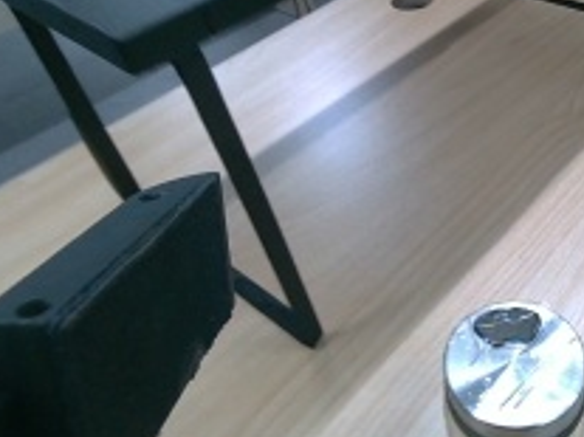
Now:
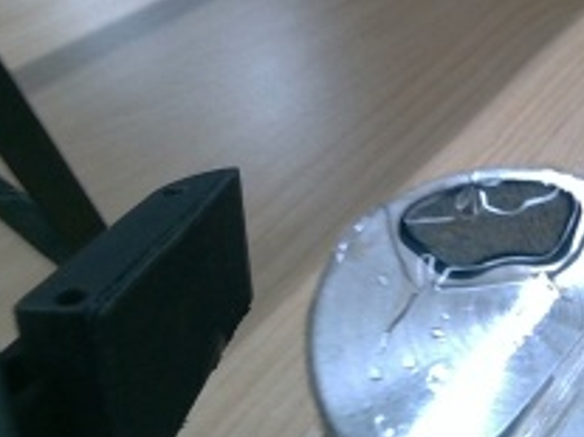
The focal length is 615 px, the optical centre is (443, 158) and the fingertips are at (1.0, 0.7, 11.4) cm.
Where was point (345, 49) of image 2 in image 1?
[425, 170]
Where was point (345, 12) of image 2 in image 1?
[424, 139]
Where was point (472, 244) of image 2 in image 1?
[501, 334]
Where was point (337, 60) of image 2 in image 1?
[419, 180]
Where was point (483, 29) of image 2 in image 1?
[521, 153]
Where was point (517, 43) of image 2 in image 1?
[544, 165]
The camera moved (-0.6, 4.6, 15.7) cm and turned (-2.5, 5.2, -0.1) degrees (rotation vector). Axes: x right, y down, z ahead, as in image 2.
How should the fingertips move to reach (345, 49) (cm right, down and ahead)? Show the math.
Same point in image 1: (425, 170)
Lens distortion: small
Without the rotation = (425, 170) rotated by (2.5, -5.2, 0.1) degrees = (369, 143)
Disparity in y = 143 - 49 = 94 px
Pixels from centre = 143 - 158 = -15 px
Depth = (focal length · move down - pixels from centre · move ahead) / disparity = (615 · 4.6 - (-15) · 15.7) / 94 = (2829 - (-235.5)) / 94 = 3064.5 / 94 = 32.6 cm
Right of the camera = (x - centre x) · depth / focal length = (345 - 443) · 32.6 / 615 = -5.2 cm
Down from the camera = (y - centre y) · depth / focal length = (49 - 158) · 32.6 / 615 = -5.8 cm
From the fingertips = (right, down, depth) - fingertips = (-5.2, -5.8, 32.6) - (1.0, 0.7, 11.4) = (-6.2, -6.5, 21.2) cm
Between the fingers? no
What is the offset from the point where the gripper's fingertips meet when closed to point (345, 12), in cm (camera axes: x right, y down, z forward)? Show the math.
Same point in image 1: (424, 139)
Lens distortion: small
Without the rotation = (424, 139) rotated by (2.5, -5.2, 0.1) degrees = (368, 112)
Disparity in y = 112 - 12 = 100 px
Pixels from centre = 112 - 158 = -46 px
Depth = (focal length · move down - pixels from centre · move ahead) / disparity = (615 · 4.6 - (-46) · 15.7) / 100 = (2829 - (-722.2)) / 100 = 3551.2 / 100 = 35.5 cm
Right of the camera = (x - centre x) · depth / focal length = (345 - 443) · 35.5 / 615 = -5.7 cm
Down from the camera = (y - centre y) · depth / focal length = (12 - 158) · 35.5 / 615 = -8.4 cm
From the fingertips = (right, down, depth) - fingertips = (-5.7, -8.4, 35.5) - (1.0, 0.7, 11.4) = (-6.7, -9.1, 24.1) cm
Between the fingers? no
